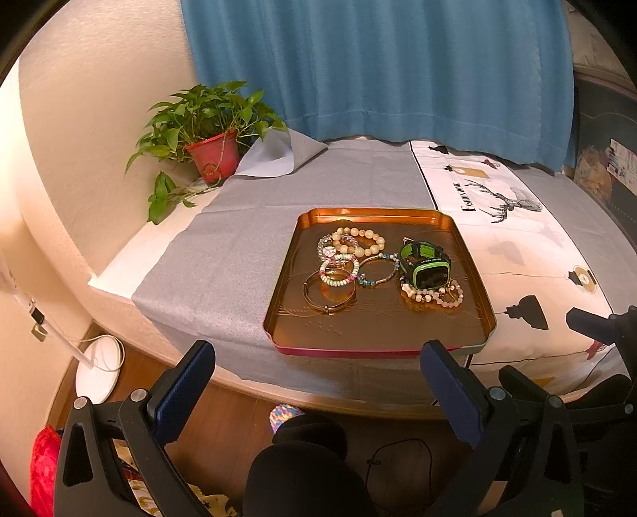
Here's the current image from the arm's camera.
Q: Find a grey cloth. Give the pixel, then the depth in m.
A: (223, 247), 0.401 meters
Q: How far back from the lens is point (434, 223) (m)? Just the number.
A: 0.369
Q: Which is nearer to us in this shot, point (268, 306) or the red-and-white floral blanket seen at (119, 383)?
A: can't see any red-and-white floral blanket
